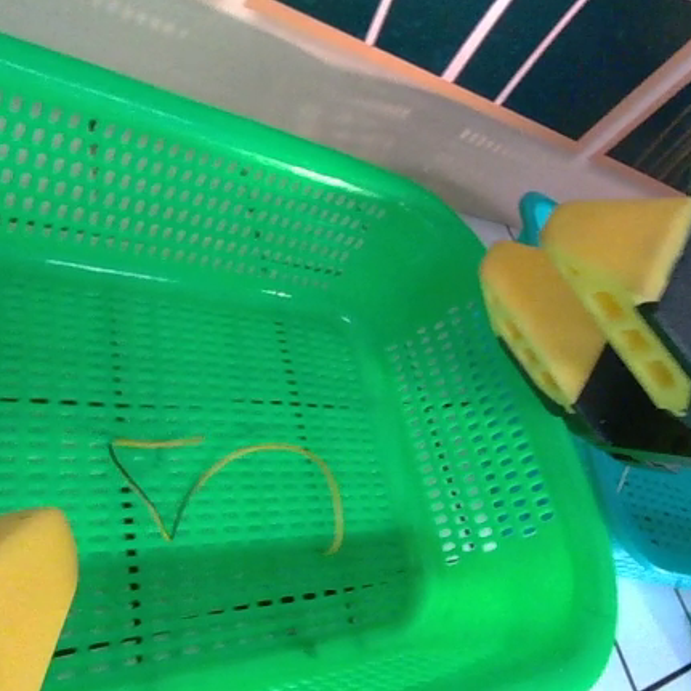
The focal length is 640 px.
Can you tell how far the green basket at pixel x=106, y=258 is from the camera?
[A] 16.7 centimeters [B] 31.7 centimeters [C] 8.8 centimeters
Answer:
[B]
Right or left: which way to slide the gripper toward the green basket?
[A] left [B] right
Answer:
[A]
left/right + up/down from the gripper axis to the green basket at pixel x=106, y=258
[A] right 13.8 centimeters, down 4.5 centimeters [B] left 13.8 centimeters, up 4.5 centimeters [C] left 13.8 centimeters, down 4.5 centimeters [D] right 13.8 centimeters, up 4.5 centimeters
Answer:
[C]
